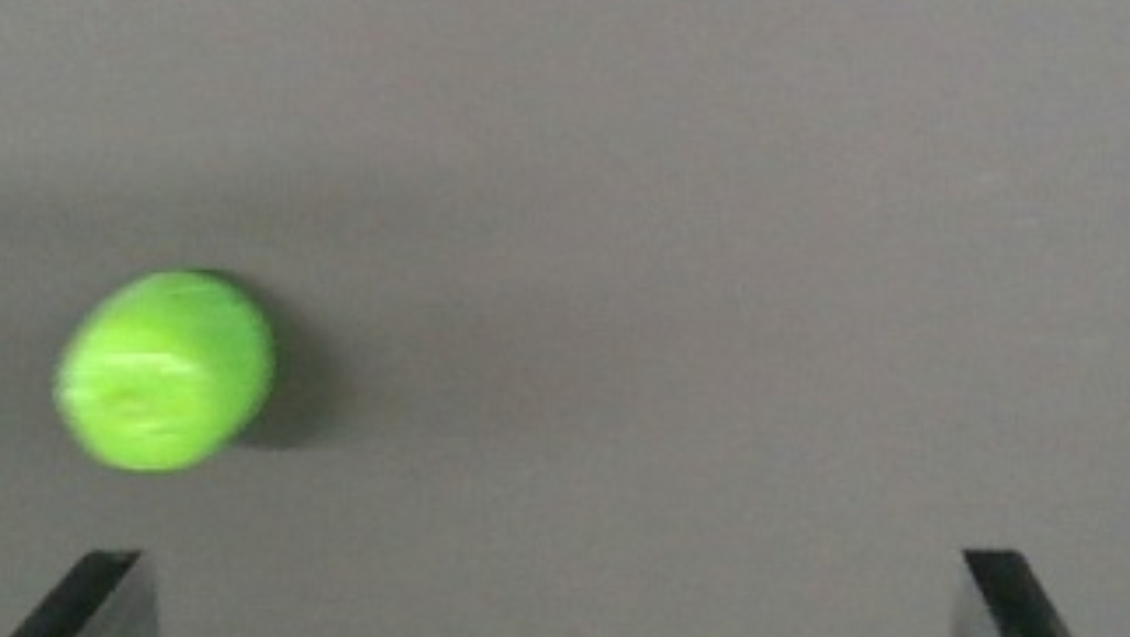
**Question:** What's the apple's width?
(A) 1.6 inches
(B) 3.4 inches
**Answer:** (B) 3.4 inches

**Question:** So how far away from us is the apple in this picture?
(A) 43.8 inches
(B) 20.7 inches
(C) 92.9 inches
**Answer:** (B) 20.7 inches

